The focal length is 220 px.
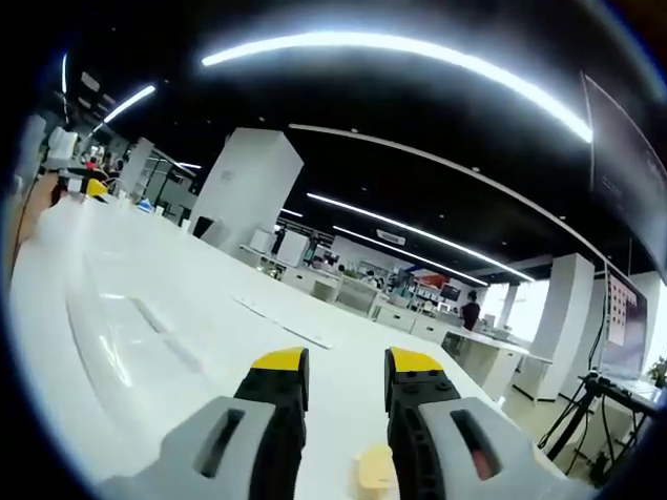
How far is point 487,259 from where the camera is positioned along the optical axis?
417.3 centimetres

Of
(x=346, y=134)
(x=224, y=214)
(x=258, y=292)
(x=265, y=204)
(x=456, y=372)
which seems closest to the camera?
(x=456, y=372)

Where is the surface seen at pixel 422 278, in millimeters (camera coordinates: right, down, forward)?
(1882, 609, 4393)

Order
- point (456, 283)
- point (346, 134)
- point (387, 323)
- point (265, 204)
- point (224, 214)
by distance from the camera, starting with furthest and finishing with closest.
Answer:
1. point (456, 283)
2. point (265, 204)
3. point (224, 214)
4. point (346, 134)
5. point (387, 323)

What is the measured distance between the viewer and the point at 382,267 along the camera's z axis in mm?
4537

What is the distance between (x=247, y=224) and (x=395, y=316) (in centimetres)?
254.5

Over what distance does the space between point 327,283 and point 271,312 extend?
7.276 feet

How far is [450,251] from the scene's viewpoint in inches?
173.93

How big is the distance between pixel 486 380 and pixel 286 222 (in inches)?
193.05

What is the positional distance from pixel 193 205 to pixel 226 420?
14.412ft

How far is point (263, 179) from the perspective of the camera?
10.756 feet

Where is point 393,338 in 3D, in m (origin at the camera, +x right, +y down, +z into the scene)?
(0.234, 0.351, 0.803)

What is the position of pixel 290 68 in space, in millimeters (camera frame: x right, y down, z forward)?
(-535, -2096, 1893)

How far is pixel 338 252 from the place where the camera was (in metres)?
4.765

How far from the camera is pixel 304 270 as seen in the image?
2841 mm

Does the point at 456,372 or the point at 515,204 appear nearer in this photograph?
the point at 456,372

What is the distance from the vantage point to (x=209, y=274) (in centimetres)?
66.2

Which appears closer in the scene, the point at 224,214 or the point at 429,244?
the point at 224,214

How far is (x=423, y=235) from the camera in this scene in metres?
4.596

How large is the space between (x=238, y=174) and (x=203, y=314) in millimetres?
3438

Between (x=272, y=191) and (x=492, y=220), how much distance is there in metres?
3.856

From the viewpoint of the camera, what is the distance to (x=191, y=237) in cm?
131.4

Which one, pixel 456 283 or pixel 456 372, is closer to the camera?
pixel 456 372
